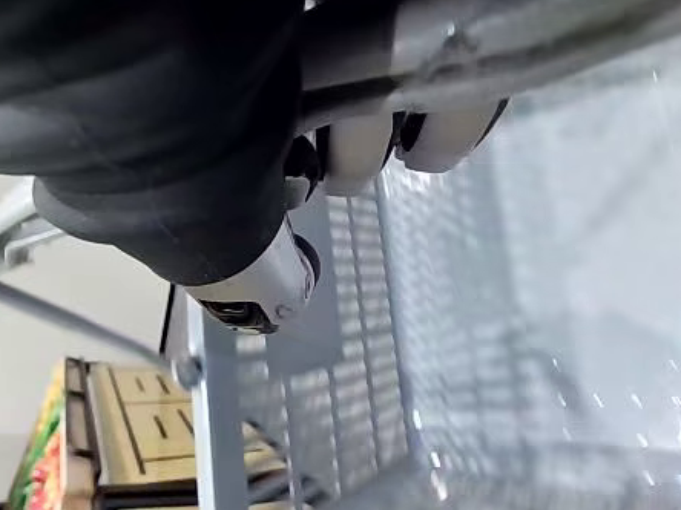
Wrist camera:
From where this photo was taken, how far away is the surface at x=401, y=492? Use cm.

31.1

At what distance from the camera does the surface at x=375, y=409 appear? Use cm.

33.6

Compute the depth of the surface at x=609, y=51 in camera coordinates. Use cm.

7.1

